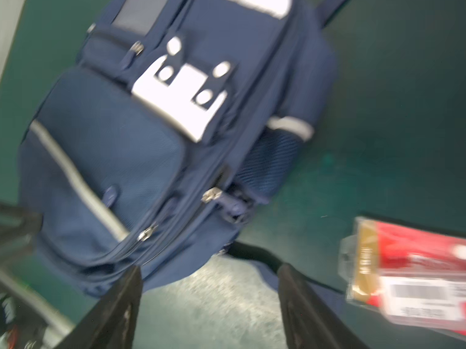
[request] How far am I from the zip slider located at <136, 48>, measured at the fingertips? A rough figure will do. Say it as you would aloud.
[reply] twenty-five centimetres
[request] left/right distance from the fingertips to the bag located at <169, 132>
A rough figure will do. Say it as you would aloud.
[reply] three centimetres to the left
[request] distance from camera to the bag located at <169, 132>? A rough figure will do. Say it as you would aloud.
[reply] twenty centimetres
